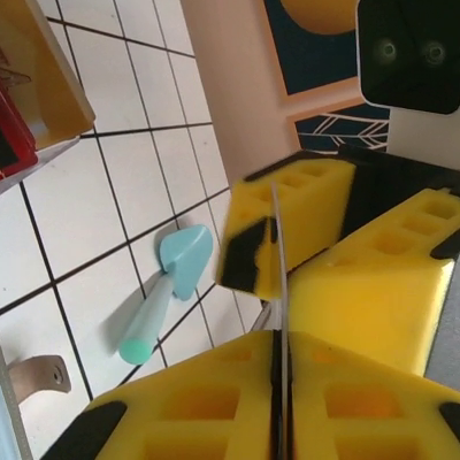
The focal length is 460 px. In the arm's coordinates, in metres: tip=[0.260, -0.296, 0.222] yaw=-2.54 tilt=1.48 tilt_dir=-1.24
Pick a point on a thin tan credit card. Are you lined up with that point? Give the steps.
Thin tan credit card: pixel (4, 14)
Where the gripper would land if it went straight down: left of the image
Offset right in the image ≈ -0.045 m (measured in the arm's xy plane; from this camera angle, the point appears right of the landing spot)
Offset up in the image ≈ 0.186 m
Image right, in the arm's axes = (cos(yaw), sin(yaw)) = (cos(-2.54), sin(-2.54)) = (-0.824, -0.566)
Image up, in the arm's axes = (-sin(yaw), cos(yaw)) = (0.566, -0.824)
Move = offset right × image right + offset up × image up = -0.045 × (-0.824, -0.566) + 0.186 × (0.566, -0.824) = (0.142, -0.128) m
New position = tip + move = (0.260, -0.296) + (0.142, -0.128) = (0.402, -0.424) m
Length of the move = √(0.142² + (-0.128)²) = 0.191 m
Lined up (within 0.02 m)? 0.191 ≥ 0.02, so no
